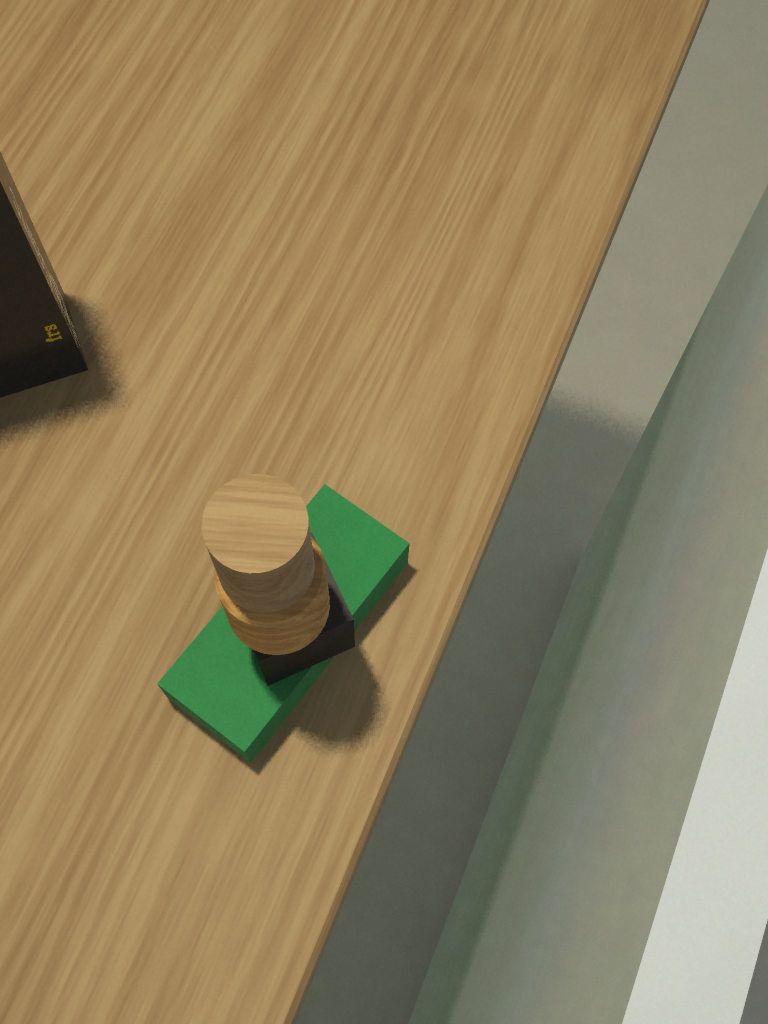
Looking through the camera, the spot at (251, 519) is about 11.1 inches away.
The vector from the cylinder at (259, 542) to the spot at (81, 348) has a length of 7.2 inches.
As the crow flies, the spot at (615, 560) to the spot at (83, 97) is 15.4 inches.
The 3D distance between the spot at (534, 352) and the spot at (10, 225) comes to 7.6 inches.
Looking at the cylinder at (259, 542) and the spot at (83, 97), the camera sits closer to the cylinder at (259, 542).
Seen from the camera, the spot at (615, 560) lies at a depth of 26.9 inches.
